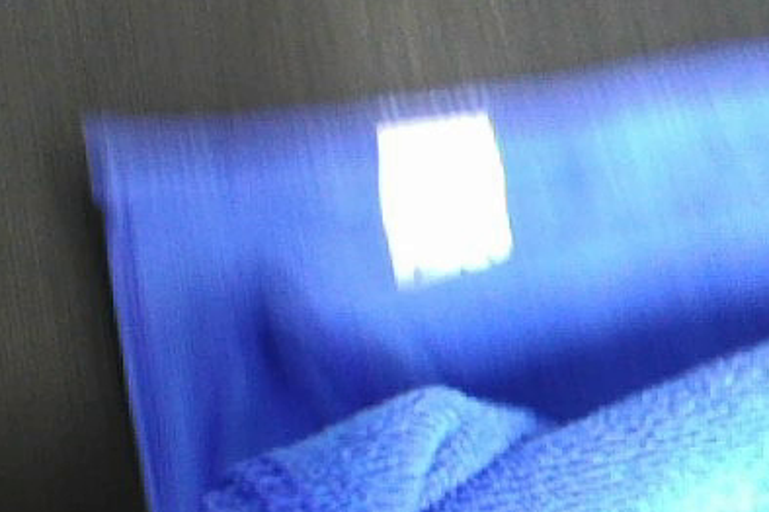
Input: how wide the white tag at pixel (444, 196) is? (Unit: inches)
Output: roughly 1.0in
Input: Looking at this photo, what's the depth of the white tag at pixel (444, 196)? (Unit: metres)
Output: roughly 0.191m
